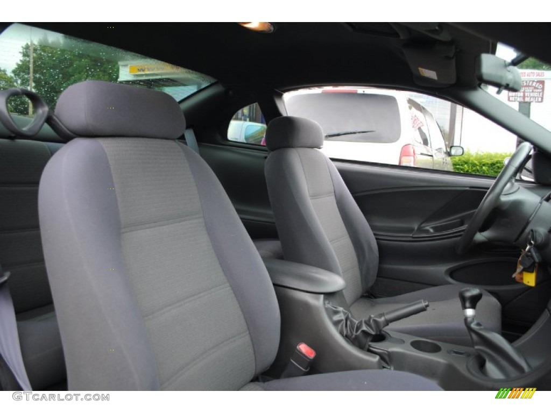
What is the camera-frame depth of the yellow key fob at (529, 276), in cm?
181.5
